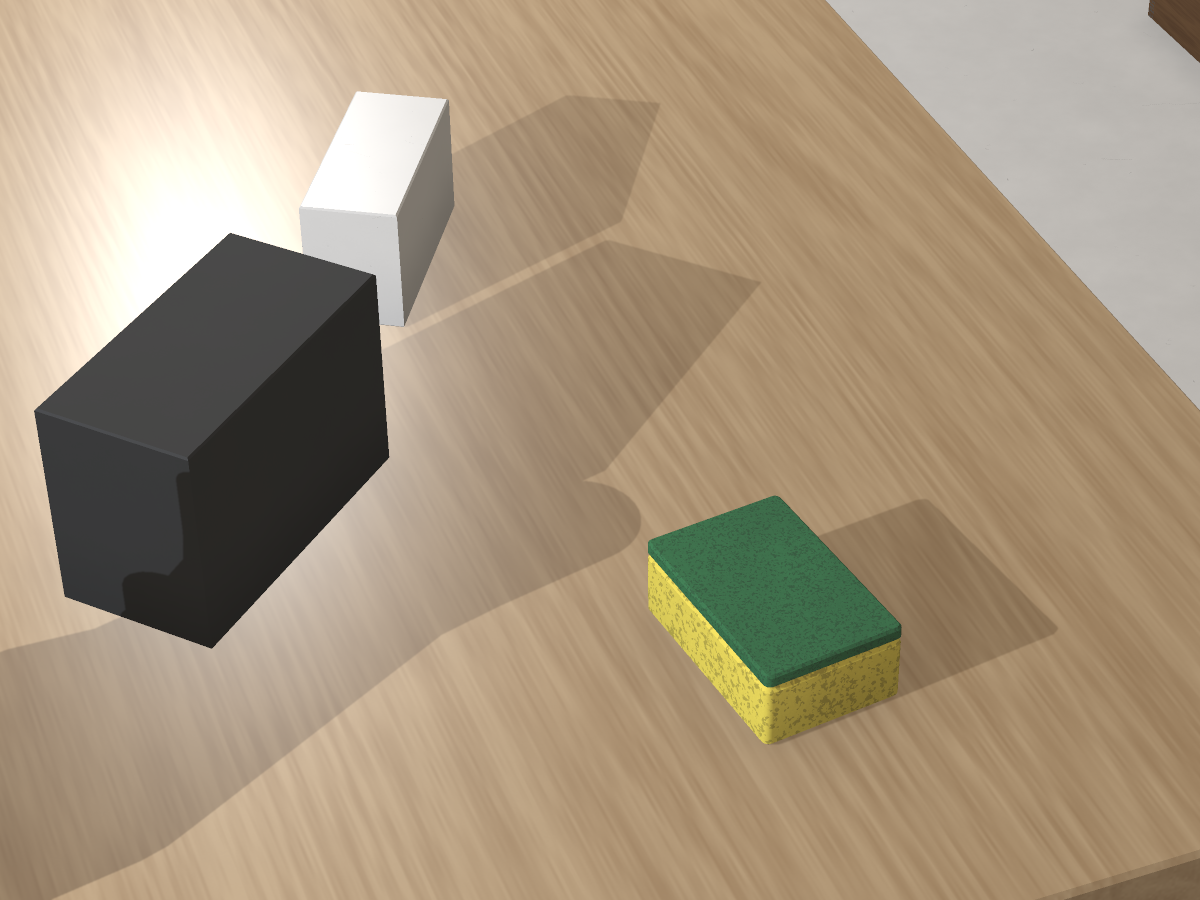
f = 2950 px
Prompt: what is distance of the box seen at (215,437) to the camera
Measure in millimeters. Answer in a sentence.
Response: That's 1061 millimetres.

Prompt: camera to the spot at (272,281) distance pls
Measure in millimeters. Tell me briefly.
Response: About 1135 millimetres from the camera.

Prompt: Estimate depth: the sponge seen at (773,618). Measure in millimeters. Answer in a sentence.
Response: The sponge seen at (773,618) sits about 1061 millimetres away.

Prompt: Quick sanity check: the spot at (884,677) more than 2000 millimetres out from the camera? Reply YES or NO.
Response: NO.

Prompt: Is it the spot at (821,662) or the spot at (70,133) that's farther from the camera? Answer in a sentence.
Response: That would be the spot at (70,133).

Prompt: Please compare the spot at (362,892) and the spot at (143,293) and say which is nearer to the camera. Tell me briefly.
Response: The spot at (362,892), I think.

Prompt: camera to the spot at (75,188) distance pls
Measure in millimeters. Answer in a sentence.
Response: I'd say 1357 millimetres.

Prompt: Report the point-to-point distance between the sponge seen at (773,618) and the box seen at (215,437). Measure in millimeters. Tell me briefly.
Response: Roughly 211 millimetres in a straight line.

